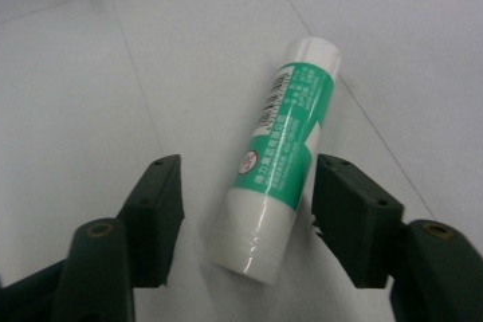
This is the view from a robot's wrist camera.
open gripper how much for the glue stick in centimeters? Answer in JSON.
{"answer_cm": 2.2}
